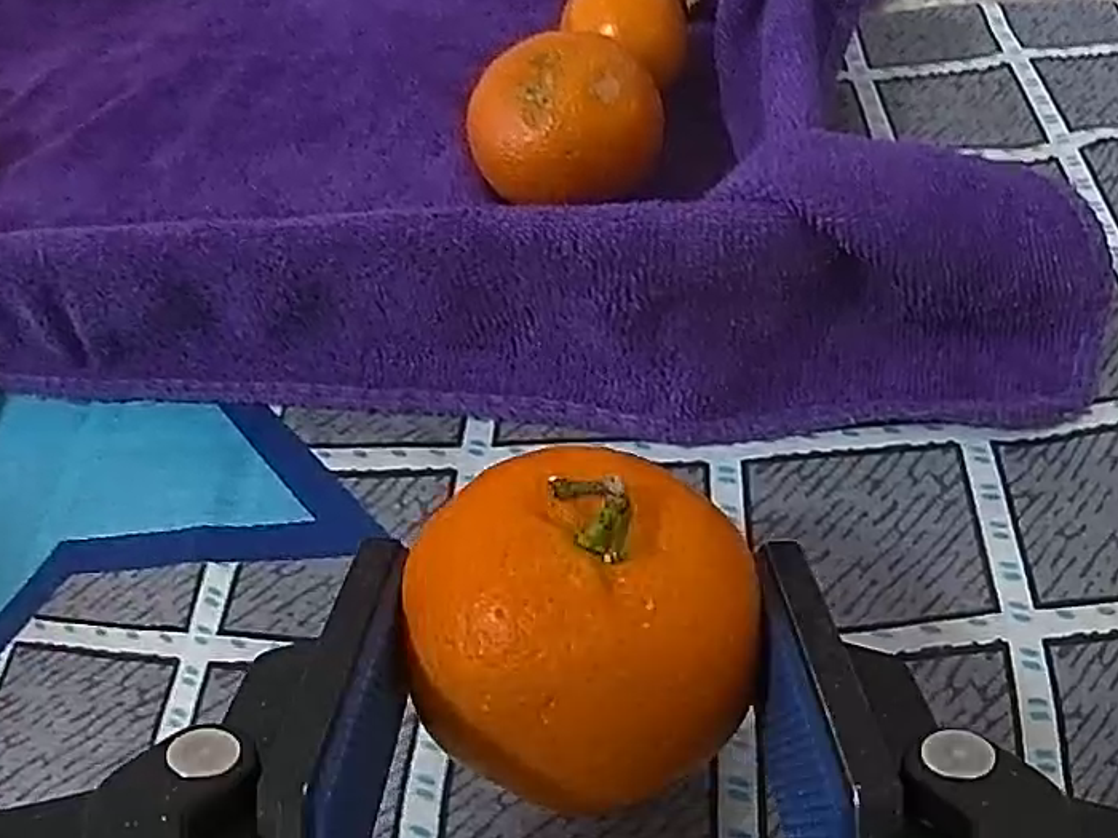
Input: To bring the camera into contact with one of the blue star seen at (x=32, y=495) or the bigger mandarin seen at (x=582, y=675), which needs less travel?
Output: the bigger mandarin
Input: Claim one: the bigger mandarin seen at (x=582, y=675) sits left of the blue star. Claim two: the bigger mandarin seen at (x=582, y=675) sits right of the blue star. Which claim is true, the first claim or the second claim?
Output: the second claim
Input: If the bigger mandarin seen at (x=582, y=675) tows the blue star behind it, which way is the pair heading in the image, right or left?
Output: right
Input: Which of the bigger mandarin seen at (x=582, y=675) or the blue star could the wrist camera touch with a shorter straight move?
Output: the bigger mandarin
